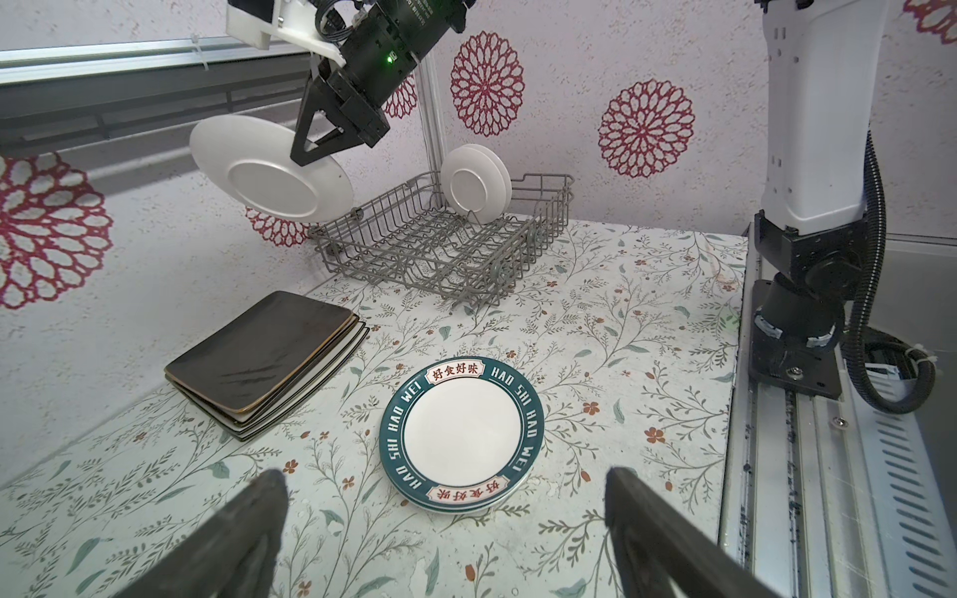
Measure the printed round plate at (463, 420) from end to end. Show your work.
True span ≈ 17.7 cm
Edge pixels: (379, 435), (542, 435)
Span in the image = 542 - 379 = 163 px
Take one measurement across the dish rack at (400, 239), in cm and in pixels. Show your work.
True span ≈ 52.8 cm
Edge pixels: (310, 237), (551, 241)
Span in the image = √((551 - 310)² + (241 - 237)²) = 241 px
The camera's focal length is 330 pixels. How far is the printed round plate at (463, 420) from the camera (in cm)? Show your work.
Distance = focal length × true span / span in the image = 330 × 17.7 / 163 = 35.8 cm
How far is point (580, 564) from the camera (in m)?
0.27
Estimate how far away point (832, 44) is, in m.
0.26
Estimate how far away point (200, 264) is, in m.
0.60
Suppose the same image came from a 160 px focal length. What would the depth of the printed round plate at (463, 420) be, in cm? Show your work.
Distance = focal length × true span / span in the image = 160 × 17.7 / 163 = 17.4 cm
